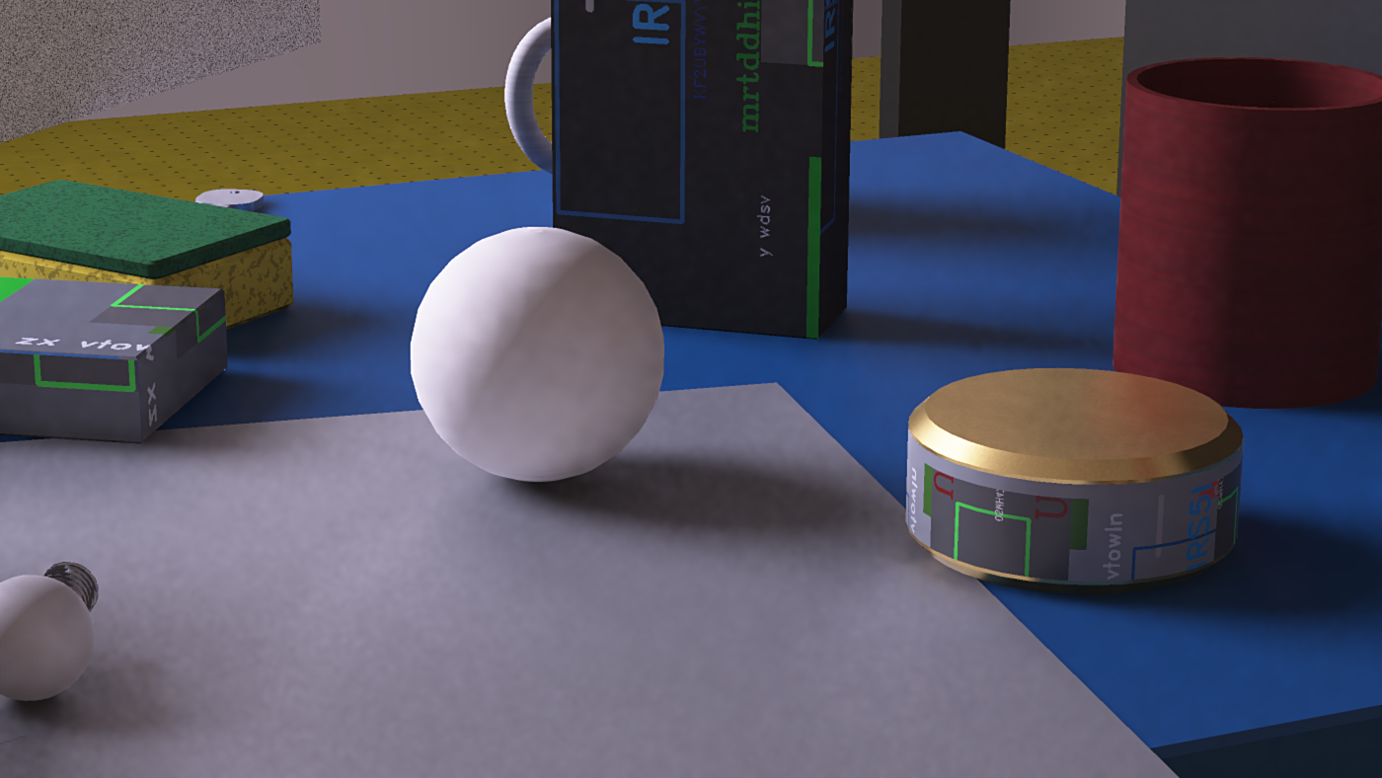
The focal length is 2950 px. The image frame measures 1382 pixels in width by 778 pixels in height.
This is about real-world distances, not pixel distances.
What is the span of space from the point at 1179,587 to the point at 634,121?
28.1 centimetres

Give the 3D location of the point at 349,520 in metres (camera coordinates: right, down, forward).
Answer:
(-0.090, 0.035, 0.777)

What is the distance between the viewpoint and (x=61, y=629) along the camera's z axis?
0.651 metres

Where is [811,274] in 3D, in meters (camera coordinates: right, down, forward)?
(0.038, -0.036, 0.936)

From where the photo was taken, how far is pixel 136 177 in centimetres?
484.9

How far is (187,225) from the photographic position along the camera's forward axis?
0.957 meters

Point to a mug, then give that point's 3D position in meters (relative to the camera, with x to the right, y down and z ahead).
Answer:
(1252, 230), at (0.163, -0.046, 0.859)

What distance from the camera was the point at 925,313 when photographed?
38.27 inches

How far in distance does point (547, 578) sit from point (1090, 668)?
0.140m

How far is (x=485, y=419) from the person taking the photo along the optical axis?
2.545ft

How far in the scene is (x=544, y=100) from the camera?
17.897 ft

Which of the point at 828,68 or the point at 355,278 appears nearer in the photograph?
the point at 828,68

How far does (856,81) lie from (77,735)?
5.055 meters

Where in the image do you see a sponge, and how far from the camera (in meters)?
[147, 244], 0.934 meters

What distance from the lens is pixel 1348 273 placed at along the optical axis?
86.9 centimetres

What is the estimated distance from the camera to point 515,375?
30.27 inches

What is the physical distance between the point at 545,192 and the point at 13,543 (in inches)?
16.08

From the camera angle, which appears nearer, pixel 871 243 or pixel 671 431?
pixel 671 431
